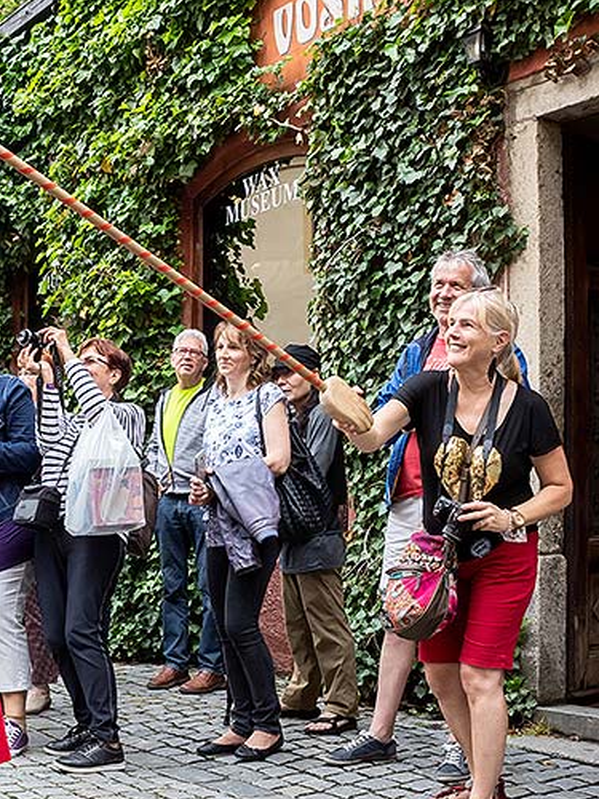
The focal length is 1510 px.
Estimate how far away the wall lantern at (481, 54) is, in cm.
690.6
